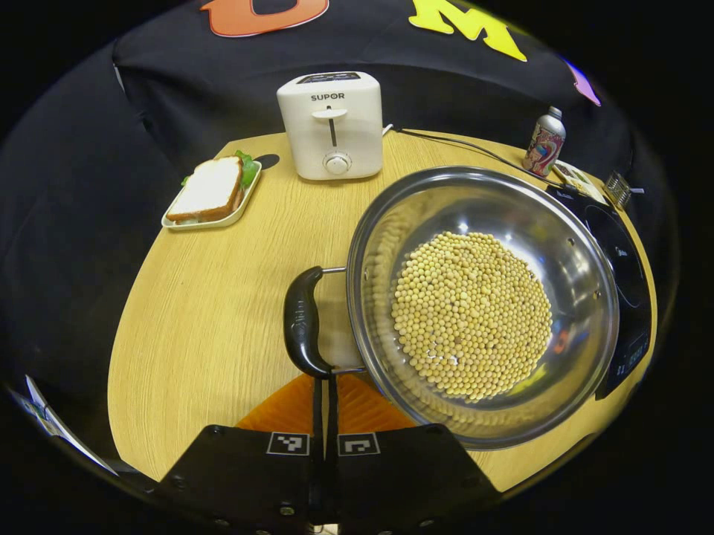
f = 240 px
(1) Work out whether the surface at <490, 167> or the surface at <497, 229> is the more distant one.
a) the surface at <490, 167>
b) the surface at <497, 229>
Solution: a)
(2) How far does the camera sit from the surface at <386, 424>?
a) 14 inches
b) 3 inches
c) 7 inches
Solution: b)
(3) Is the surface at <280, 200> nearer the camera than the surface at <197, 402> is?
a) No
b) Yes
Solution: a)
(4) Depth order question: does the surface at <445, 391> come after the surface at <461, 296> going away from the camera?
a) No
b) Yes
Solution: a)
